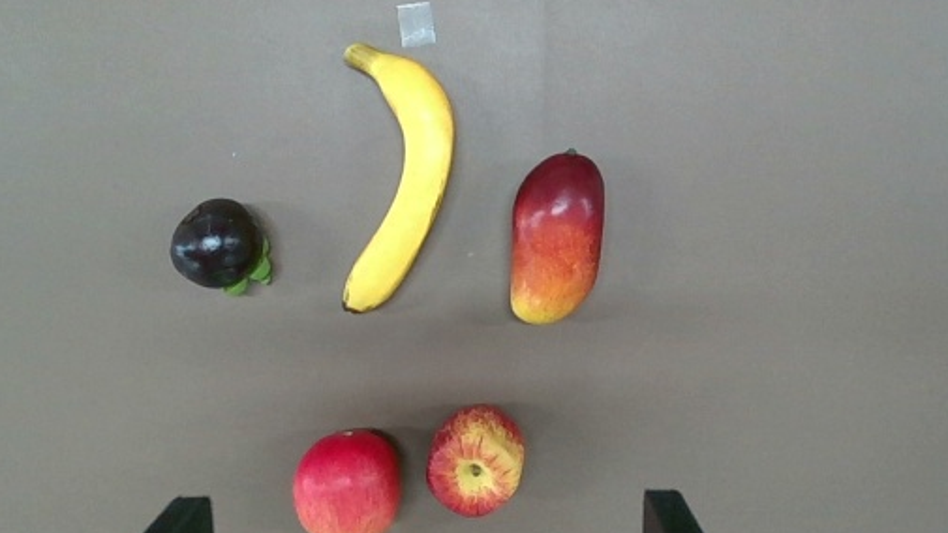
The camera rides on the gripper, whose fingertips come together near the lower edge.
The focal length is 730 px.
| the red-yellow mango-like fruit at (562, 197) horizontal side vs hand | right |
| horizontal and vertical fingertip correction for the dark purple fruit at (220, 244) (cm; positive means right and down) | [-16.3, -2.7] |
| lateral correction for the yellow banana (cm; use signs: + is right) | -3.2 |
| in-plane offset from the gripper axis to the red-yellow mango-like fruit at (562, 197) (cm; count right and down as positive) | [6.5, -5.9] |
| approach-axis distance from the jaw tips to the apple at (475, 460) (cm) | 32.3 |
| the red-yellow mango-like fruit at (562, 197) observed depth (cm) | 48.1 |
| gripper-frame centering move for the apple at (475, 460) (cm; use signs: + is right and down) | [0.8, 12.1] |
